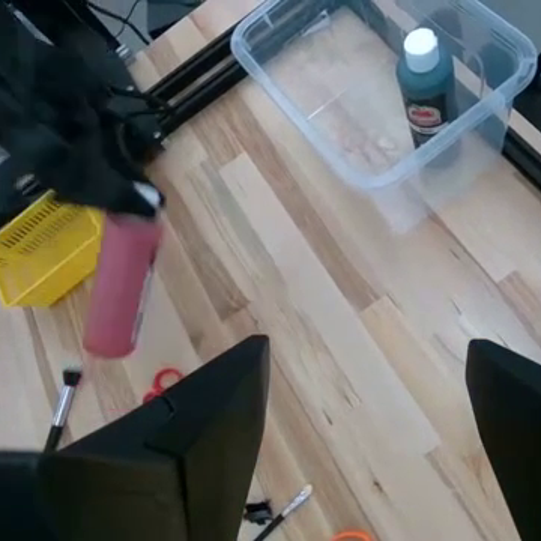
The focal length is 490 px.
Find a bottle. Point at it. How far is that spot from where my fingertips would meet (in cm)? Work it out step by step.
Where the fingertips would meet: pixel (372, 357), depth ≈ 10.9 cm
Bottle: pixel (131, 232), depth ≈ 40.2 cm
Ahead = object depth − fingertip depth = 40.2 − 10.9 = 29.3 cm
Right of the fingertips ≈ -17.0 cm
Down from the fingertips ≈ -5.3 cm
Distance = √(ahead² + right² + down²) = √(29.3² + (-17.0)² + (-5.3)²) = 34.3 cm
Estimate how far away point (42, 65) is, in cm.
36.3
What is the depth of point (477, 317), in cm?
47.9
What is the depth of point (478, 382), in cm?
9.9
